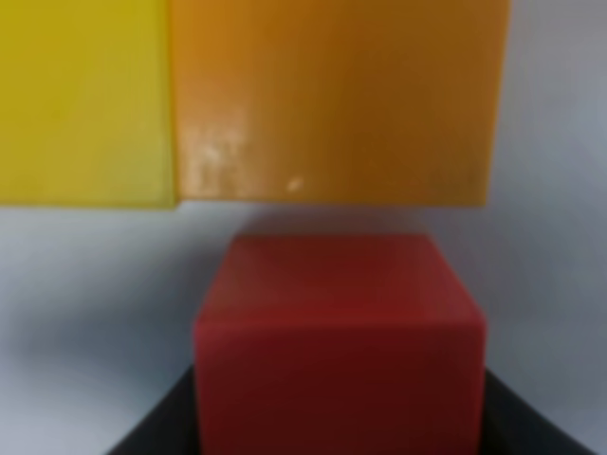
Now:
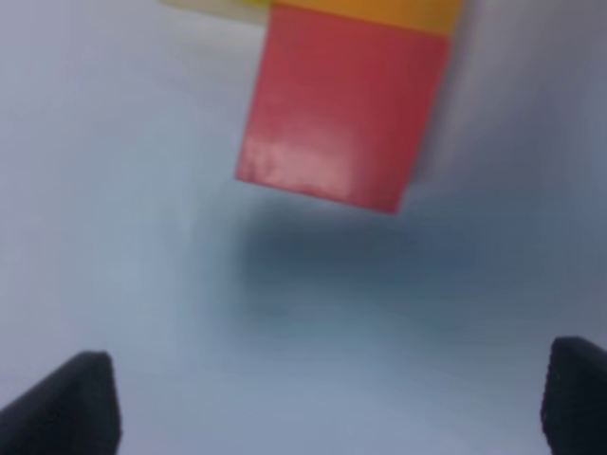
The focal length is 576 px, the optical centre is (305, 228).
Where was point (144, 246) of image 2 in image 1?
out of view
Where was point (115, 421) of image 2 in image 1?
on the gripper
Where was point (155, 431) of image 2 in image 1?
out of view
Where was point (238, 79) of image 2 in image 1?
[173, 235]
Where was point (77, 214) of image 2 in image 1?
out of view
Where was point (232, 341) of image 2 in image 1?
out of view
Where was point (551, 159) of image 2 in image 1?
out of view
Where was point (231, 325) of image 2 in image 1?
out of view
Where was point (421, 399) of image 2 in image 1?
out of view
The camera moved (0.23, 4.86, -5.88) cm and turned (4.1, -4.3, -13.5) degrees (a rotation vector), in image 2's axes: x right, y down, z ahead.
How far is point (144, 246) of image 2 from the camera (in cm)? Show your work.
In image 1: out of view, so can't triangulate
Depth by eye ≈ 18.4 cm
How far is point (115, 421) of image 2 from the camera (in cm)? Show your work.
In image 1: it moves with the camera, so can't triangulate
Depth by eye ≈ 11.9 cm
